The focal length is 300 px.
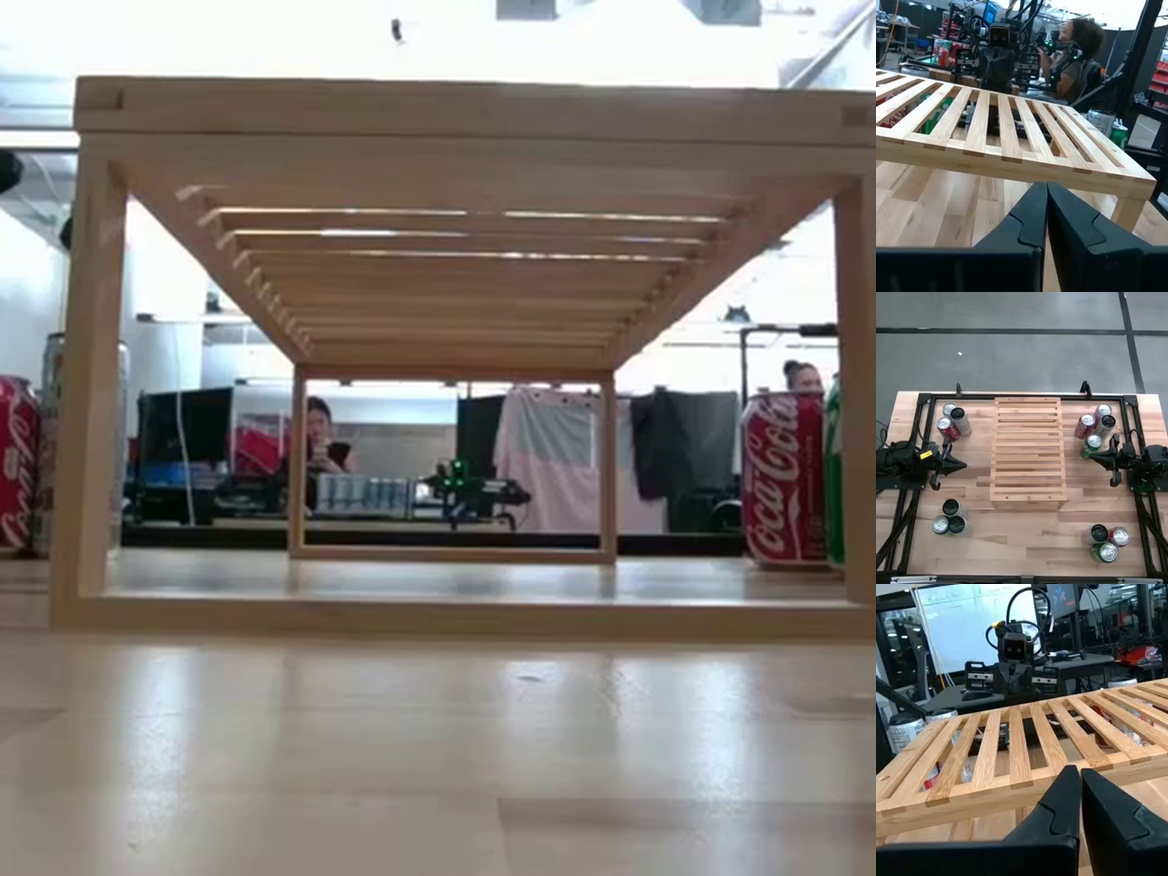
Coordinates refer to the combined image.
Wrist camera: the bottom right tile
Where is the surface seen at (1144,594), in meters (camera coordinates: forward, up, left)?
(3.253, 1.559, -1.407)

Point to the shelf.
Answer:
[1061,740]

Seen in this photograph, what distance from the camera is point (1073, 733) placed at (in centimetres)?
24.3

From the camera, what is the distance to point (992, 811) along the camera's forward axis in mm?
171

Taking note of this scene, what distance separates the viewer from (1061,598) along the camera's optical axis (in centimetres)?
140.7

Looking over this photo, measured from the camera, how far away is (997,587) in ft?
11.225

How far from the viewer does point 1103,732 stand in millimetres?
234

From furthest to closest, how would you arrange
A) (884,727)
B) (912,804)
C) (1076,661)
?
(1076,661) > (884,727) > (912,804)

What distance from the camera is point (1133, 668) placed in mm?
2680

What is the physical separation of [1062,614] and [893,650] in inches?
115.51

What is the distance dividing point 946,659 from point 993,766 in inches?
143.53

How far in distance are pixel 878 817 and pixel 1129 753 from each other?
0.147 meters

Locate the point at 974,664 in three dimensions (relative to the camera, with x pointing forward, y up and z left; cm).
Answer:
(59.4, 12.8, 9.1)

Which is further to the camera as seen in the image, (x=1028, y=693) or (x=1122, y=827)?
(x=1028, y=693)

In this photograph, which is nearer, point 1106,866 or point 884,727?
point 1106,866

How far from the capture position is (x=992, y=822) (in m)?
0.448

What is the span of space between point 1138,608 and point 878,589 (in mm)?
3058

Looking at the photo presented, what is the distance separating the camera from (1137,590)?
3.283m
